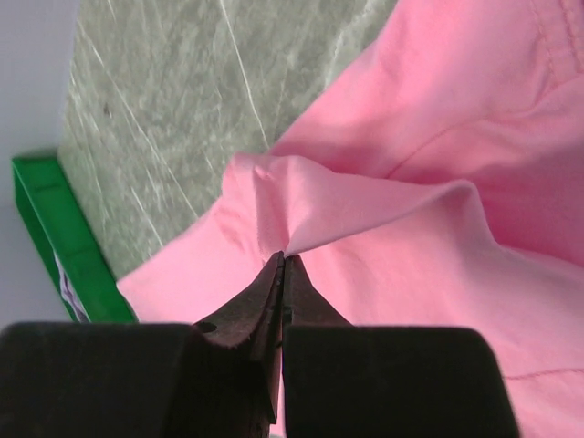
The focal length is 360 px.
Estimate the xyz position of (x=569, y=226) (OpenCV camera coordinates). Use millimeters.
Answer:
(92, 3, 120)

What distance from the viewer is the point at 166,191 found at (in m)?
0.35

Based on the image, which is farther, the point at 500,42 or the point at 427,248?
the point at 427,248

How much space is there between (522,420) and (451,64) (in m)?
0.15

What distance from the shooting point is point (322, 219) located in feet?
0.52

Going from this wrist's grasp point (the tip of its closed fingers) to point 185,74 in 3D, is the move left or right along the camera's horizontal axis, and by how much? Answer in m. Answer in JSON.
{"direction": "left", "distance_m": 0.079}

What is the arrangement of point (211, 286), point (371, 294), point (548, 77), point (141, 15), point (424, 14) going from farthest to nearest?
point (211, 286), point (141, 15), point (371, 294), point (424, 14), point (548, 77)

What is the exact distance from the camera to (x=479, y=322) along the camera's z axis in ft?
0.50

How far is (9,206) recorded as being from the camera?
2.527ft

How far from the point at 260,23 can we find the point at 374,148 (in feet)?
0.33

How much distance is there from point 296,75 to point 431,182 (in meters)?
0.09

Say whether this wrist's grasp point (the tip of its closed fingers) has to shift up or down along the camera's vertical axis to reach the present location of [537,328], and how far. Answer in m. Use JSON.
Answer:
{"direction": "down", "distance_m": 0.024}

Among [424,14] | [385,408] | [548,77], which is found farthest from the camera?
[424,14]

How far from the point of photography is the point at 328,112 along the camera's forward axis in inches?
6.99

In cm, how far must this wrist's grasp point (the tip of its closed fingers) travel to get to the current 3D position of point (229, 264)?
16.1

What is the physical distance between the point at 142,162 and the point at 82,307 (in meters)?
0.36

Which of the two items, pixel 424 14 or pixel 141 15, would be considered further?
pixel 141 15

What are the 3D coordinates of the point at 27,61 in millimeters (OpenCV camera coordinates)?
(-304, -174, 398)

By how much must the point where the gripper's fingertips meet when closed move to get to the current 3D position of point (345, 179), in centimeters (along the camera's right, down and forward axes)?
(2.6, -3.5, 1.2)

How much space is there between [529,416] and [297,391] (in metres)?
0.18

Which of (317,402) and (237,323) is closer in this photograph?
(317,402)

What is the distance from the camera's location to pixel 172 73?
276 mm

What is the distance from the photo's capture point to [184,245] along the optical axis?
0.35 metres

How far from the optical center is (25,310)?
73.5 centimetres

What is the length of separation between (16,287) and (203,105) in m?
0.74

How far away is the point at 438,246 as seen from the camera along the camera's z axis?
0.16m

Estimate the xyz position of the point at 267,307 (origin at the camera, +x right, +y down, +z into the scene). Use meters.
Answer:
(-0.008, 0.022, 0.089)
